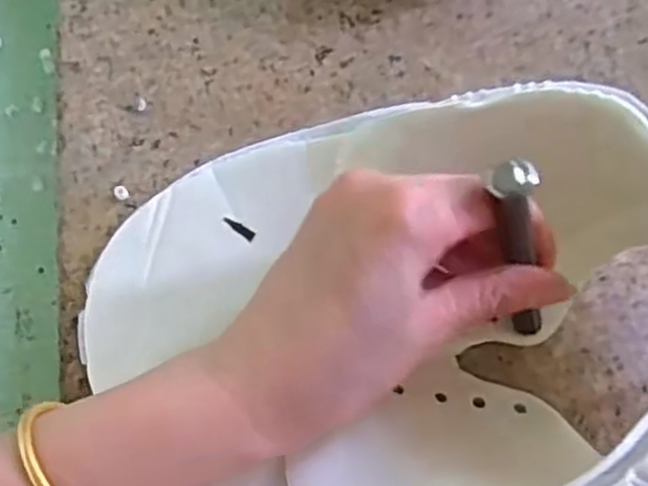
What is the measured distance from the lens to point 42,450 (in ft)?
0.716

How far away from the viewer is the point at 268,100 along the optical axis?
334 millimetres

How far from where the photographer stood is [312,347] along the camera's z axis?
22.7 centimetres

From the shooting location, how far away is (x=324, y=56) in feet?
1.123

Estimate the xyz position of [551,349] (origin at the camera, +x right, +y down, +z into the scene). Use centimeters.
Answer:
(8.7, 4.3, 31.4)

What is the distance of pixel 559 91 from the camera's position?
0.284m

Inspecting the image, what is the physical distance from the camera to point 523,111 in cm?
29.1

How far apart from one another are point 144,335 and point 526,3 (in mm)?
219

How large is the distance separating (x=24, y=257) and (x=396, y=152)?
0.558 feet

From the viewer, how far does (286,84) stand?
1.105 ft

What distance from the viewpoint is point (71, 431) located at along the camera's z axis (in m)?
0.223

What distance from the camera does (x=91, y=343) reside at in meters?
0.289

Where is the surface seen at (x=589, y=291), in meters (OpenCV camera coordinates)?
(0.103, 0.020, 0.322)

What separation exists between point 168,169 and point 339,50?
0.301 ft

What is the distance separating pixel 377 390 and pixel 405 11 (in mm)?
185

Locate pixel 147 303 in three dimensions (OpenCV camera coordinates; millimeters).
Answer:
(-72, 25, 298)

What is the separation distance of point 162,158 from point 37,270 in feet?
0.253
